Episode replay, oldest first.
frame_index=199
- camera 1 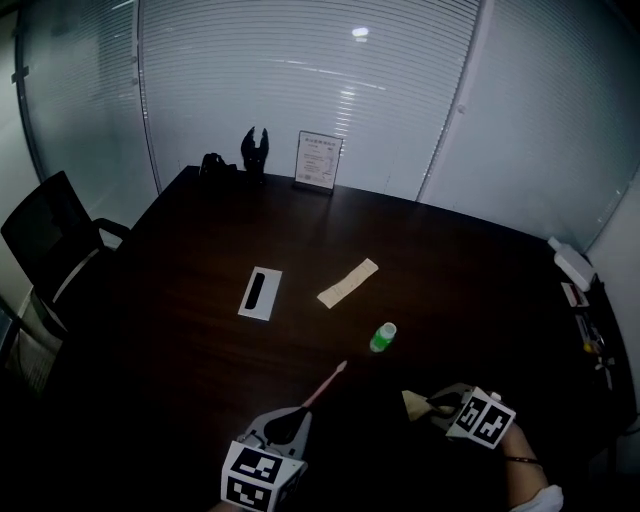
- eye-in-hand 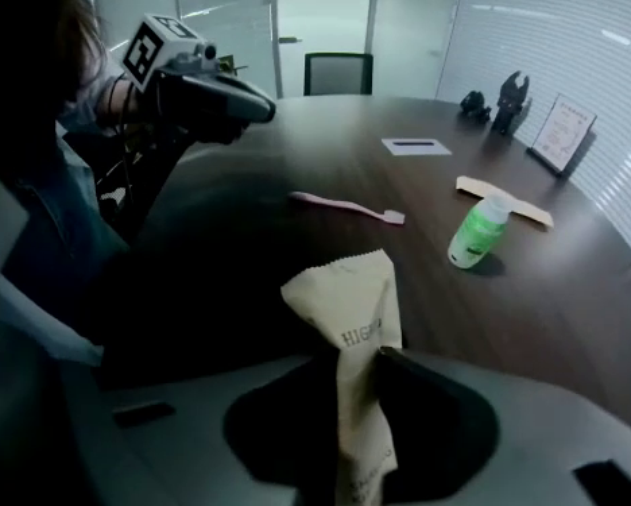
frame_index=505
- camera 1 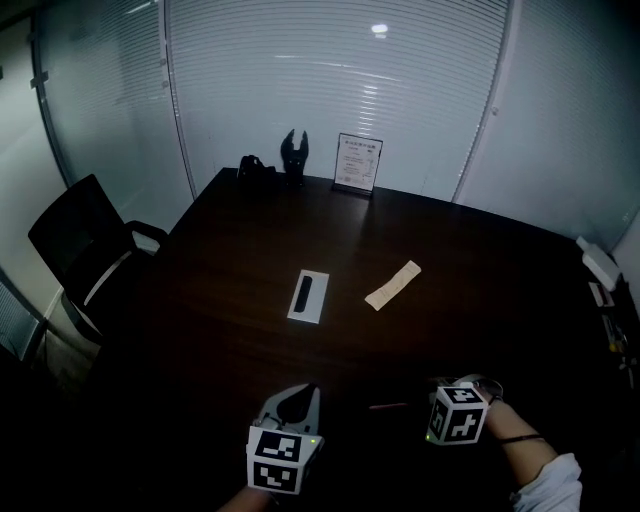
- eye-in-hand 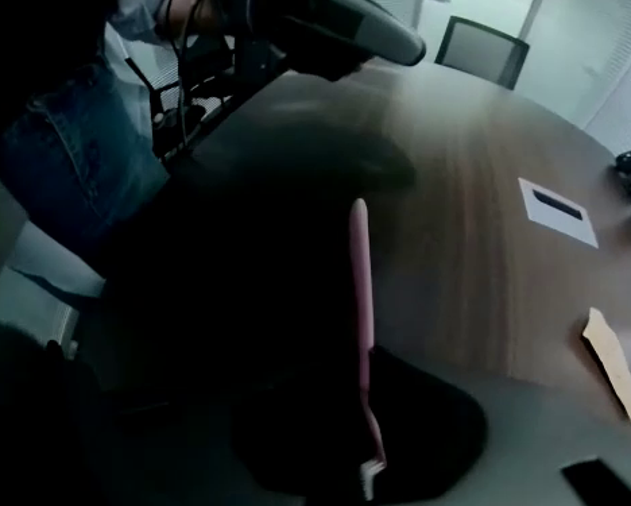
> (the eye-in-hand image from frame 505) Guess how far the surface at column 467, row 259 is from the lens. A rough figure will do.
approx. 17 centimetres
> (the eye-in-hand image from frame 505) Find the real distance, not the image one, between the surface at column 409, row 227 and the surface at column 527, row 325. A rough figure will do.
approx. 17 centimetres
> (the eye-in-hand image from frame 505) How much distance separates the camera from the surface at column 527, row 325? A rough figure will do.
approx. 13 centimetres
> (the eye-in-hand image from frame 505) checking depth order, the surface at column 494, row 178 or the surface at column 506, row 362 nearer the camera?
the surface at column 506, row 362
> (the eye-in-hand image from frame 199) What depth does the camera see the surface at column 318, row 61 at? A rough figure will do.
approx. 108 centimetres
